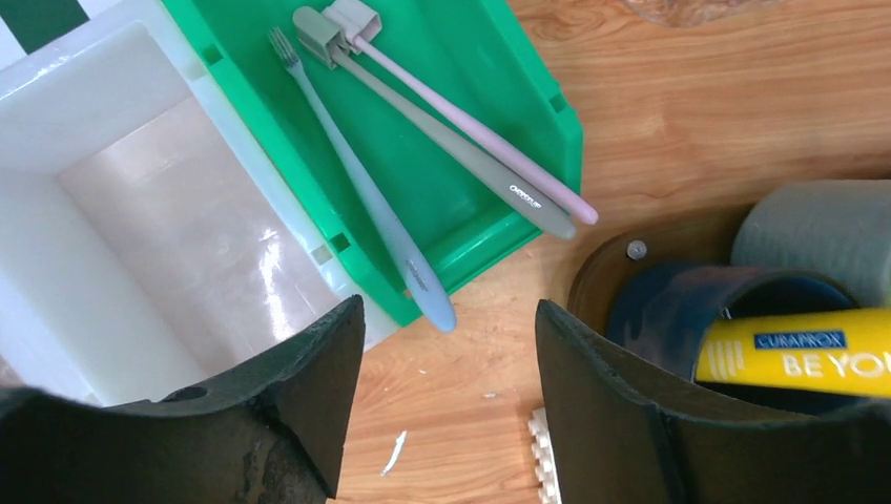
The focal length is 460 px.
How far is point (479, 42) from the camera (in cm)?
21.7
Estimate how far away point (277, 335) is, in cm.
26.8
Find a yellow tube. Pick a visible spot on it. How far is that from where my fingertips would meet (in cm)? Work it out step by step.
Where the fingertips would meet: at (449, 309), depth: about 14.9 cm
Yellow tube: at (821, 352), depth: about 18.7 cm
Ahead = object depth - fingertip depth = 18.7 - 14.9 = 3.8 cm
Right of the fingertips: about 15.4 cm
Down from the fingertips: about 2.3 cm
Straight-line distance = sqrt(ahead^2 + right^2 + down^2) = sqrt(3.8^2 + 15.4^2 + 2.3^2) = 16.0 cm
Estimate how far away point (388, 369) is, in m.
0.281
